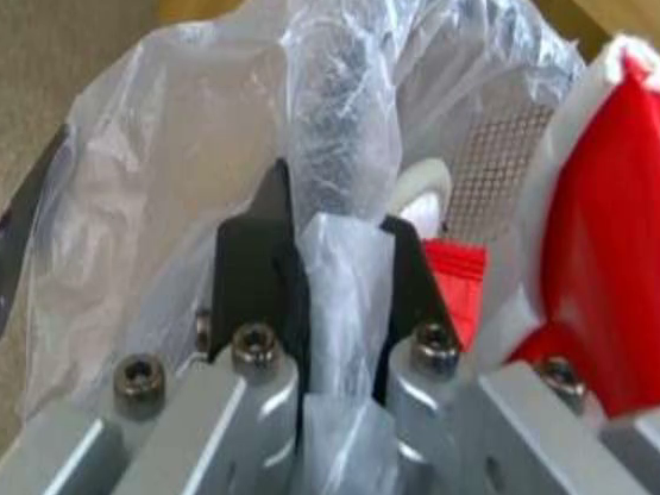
What's the distance to the crinkled plastic bag at pixel (303, 92) from the camera position?
0.124 m
What's the distance to the spot at pixel (231, 232) from the camera position?
0.116 m
What's the distance to the spot at pixel (595, 329) from the camera position?
0.137 m
What's the distance to the spot at pixel (4, 114) from the camera position?
0.548 m
What's the distance to the spot at pixel (327, 49) from the camera position?
0.123 m
What's the distance to the spot at pixel (300, 280) from the camera position?
0.111 m
